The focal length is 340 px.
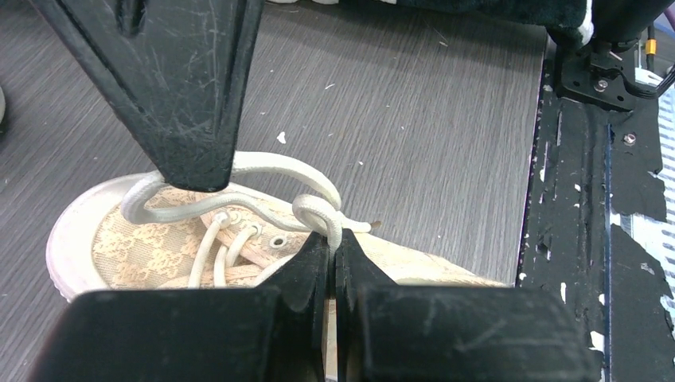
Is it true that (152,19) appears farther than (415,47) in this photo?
No

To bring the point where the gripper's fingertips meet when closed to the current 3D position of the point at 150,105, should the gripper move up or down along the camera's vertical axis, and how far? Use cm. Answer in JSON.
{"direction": "up", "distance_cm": 3.6}

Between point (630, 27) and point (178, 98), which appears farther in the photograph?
point (630, 27)

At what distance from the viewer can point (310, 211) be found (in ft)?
0.380

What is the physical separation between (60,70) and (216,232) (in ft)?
0.698

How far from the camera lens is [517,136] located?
28.8 cm

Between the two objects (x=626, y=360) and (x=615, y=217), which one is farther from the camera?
(x=615, y=217)

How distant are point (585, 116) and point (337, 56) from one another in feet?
0.747

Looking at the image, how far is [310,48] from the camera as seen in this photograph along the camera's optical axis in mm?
306

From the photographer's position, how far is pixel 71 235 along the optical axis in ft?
0.547

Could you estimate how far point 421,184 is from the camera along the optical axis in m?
0.259

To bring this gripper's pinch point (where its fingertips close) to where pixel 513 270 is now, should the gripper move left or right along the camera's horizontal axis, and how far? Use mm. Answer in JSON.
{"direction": "right", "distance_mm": 124}

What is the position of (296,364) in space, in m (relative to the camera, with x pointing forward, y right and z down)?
(0.055, -0.007, 0.027)

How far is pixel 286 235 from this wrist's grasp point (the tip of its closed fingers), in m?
0.037

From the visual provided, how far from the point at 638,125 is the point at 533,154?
0.362 ft

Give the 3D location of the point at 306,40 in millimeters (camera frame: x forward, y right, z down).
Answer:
(310, -27, -138)

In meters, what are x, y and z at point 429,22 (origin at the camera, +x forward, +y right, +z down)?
(0.337, 0.091, -0.168)

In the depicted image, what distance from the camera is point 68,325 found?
3.2 cm

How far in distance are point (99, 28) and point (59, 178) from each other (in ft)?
0.722

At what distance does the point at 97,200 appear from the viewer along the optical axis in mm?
175

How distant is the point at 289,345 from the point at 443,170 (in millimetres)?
240

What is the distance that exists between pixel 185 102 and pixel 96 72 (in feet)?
0.054

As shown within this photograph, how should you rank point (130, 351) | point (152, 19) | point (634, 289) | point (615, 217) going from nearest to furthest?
point (130, 351) < point (152, 19) < point (634, 289) < point (615, 217)

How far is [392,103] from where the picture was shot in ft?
0.947

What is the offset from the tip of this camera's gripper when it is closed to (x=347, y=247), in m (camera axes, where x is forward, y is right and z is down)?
(-0.034, 0.006, 0.001)

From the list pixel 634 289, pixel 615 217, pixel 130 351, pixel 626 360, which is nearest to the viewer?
pixel 130 351

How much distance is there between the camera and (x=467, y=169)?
0.269 metres
